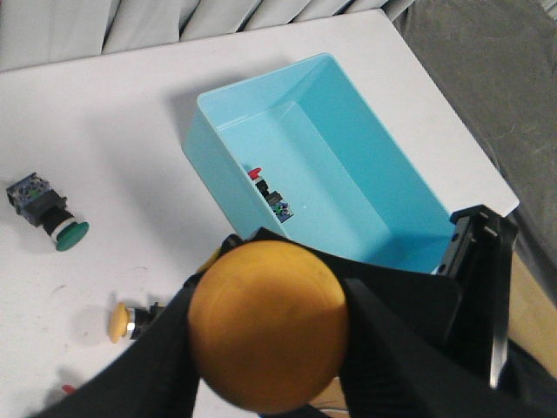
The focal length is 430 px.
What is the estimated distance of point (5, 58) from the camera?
45.8 cm

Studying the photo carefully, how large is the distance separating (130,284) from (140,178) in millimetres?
125

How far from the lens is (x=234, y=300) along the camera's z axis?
9.3 cm

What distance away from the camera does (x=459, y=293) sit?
15.4cm

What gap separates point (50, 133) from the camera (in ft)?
1.58

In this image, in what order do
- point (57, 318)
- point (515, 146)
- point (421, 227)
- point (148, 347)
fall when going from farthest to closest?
1. point (515, 146)
2. point (421, 227)
3. point (57, 318)
4. point (148, 347)

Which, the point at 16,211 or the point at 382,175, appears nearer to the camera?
the point at 16,211

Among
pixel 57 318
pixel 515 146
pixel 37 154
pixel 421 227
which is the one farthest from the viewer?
pixel 515 146

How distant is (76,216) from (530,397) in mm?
438

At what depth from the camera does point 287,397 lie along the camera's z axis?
0.09 m

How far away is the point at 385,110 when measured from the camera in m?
0.76

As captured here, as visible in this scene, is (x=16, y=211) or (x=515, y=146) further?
(x=515, y=146)

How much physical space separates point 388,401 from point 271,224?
39.5 centimetres

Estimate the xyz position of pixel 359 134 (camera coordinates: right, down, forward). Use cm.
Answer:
(11.9, -8.1, 62.5)

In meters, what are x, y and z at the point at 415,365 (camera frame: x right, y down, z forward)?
(0.023, 0.030, 0.074)

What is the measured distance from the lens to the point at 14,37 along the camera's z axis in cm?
42.8

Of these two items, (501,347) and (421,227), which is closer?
(501,347)

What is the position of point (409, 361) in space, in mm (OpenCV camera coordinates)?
(23, 30, 75)

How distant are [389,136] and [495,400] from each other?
21.85 inches

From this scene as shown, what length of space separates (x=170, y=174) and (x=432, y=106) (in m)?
0.55

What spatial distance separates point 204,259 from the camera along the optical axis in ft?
1.66

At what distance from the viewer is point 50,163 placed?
46.9 cm

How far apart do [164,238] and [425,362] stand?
0.45m
